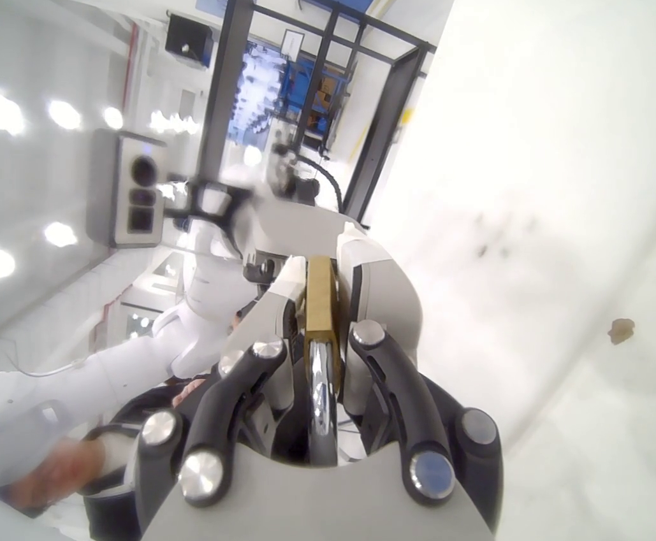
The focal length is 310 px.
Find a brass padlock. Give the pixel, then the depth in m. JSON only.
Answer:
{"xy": [320, 304], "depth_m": 0.106}

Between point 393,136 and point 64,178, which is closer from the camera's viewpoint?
point 393,136

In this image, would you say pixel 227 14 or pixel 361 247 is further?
pixel 227 14

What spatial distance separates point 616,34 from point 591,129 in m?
0.064

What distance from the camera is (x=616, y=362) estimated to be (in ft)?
0.482

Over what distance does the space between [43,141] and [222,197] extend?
5.350 meters

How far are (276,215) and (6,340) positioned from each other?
18.526 ft

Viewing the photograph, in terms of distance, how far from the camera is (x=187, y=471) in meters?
0.058

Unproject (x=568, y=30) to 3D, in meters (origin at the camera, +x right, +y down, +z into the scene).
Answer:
(0.184, -0.184, 0.217)

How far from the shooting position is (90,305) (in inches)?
186.24

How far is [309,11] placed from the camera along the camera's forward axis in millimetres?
3924

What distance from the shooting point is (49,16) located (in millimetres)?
3454

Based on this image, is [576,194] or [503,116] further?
[503,116]

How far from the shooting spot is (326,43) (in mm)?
1180

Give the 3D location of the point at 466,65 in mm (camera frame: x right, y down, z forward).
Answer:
(166, -245, 355)

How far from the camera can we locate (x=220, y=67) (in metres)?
1.038

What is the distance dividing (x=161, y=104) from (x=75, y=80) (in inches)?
46.74

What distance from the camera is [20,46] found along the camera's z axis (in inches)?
128.31
